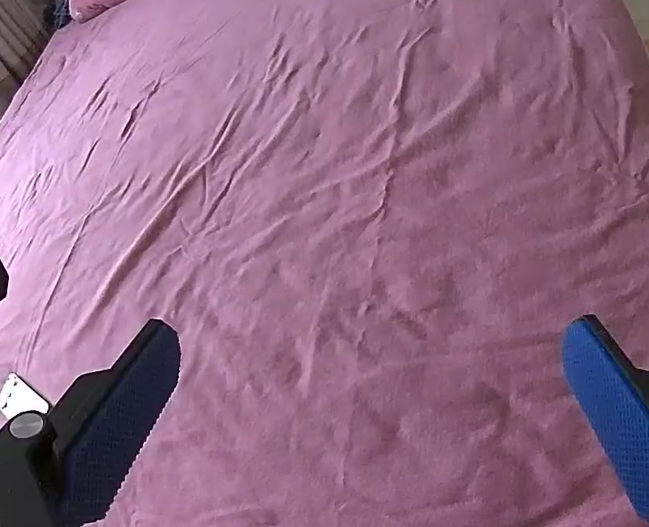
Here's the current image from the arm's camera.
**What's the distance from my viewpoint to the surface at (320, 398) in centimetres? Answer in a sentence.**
The estimated depth of the surface at (320, 398) from the camera is 52.7 centimetres.

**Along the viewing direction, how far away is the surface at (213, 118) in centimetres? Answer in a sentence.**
In this image, the depth of the surface at (213, 118) is roughly 86.6 centimetres.

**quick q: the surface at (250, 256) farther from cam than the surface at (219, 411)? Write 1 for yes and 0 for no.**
1

